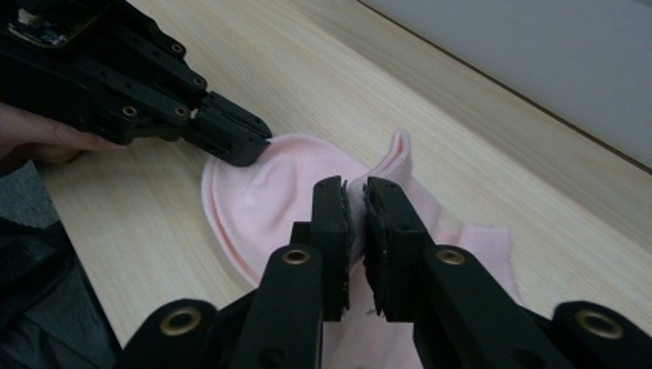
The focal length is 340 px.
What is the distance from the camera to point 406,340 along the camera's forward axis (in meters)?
0.132

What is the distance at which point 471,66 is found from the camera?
0.226m

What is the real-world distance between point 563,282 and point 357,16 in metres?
0.224

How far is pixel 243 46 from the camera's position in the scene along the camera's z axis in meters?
0.252

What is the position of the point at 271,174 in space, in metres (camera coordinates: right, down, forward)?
(-0.030, -0.005, 0.183)

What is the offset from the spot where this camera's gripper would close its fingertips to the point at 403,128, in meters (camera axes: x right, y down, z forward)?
(0.039, -0.041, 0.093)

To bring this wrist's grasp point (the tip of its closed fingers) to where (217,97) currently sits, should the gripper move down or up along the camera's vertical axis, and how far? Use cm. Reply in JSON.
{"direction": "up", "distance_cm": 5.4}

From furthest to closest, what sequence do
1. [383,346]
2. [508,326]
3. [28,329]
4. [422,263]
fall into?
1. [28,329]
2. [383,346]
3. [422,263]
4. [508,326]

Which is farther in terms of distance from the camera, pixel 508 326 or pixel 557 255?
pixel 557 255

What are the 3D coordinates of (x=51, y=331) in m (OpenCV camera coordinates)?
(-0.175, 0.094, 0.212)

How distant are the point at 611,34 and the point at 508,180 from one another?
0.078 meters

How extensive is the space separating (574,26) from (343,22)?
15.3cm

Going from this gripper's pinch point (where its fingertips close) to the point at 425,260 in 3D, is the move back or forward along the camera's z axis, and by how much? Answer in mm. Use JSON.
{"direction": "back", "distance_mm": 41}

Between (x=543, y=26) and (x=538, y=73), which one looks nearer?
(x=543, y=26)

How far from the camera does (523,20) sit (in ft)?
0.571

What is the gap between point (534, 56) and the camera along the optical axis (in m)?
0.183

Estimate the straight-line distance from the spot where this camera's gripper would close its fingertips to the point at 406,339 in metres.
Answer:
0.063

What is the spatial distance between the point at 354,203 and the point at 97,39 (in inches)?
5.62

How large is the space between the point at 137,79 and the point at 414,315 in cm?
17.0

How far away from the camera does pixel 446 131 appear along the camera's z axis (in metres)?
0.202

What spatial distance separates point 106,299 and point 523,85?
10.23 inches

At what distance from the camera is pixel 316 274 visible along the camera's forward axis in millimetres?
65

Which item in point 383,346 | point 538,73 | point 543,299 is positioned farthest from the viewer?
point 538,73

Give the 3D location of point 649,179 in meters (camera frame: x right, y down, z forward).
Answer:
(0.174, -0.003, 0.179)

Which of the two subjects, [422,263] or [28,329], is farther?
[28,329]

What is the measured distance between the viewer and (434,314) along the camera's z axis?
0.224 ft

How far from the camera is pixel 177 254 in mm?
175
